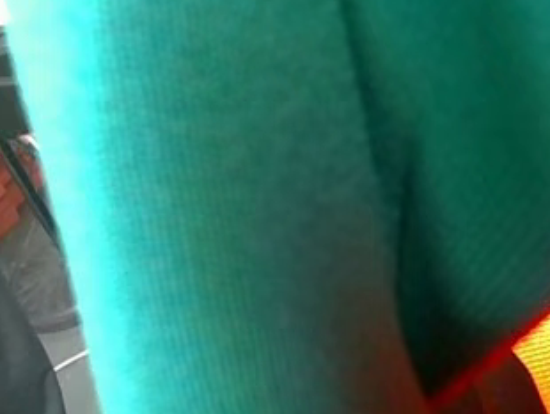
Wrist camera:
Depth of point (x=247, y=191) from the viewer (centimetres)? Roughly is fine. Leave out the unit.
5

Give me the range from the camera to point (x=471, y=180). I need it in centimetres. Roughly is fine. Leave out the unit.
6

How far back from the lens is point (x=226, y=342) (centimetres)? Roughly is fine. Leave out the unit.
5

